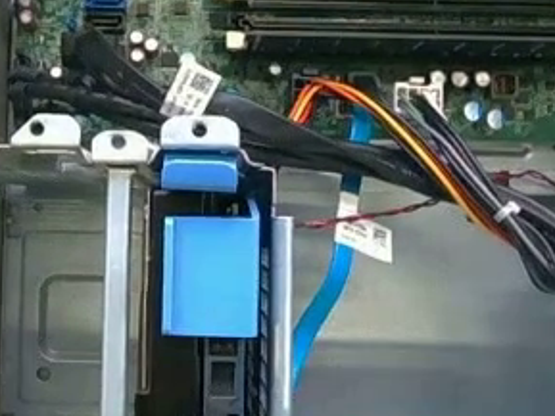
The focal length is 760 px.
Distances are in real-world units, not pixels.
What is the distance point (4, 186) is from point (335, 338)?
0.153 m

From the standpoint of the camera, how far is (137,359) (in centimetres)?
17.2

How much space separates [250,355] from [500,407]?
0.647 ft

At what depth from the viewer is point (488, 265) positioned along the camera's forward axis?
341 mm

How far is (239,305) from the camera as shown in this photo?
6.64 inches

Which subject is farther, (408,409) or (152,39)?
(408,409)

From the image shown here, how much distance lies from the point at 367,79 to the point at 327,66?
27 mm

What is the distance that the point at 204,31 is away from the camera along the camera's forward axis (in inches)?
12.09

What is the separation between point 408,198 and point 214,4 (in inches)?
4.34

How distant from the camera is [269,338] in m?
0.180

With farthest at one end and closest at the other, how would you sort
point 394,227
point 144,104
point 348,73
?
1. point 394,227
2. point 348,73
3. point 144,104

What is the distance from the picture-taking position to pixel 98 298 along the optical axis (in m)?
0.317

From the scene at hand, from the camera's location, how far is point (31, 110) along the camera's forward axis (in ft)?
0.954

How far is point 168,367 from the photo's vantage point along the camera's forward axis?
17.1 cm

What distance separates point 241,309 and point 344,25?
0.167 metres

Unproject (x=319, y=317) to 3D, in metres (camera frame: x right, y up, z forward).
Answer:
(0.013, -0.036, 0.262)

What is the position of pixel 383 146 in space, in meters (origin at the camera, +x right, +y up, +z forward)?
(0.036, 0.022, 0.273)

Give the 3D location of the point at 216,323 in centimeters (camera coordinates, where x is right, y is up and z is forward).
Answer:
(-1.4, -2.5, 16.8)

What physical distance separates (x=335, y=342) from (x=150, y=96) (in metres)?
0.144

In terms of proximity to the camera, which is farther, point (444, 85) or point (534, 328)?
point (534, 328)

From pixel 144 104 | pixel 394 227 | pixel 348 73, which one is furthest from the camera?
pixel 394 227

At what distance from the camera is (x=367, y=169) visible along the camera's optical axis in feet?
0.862

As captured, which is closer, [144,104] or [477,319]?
[144,104]
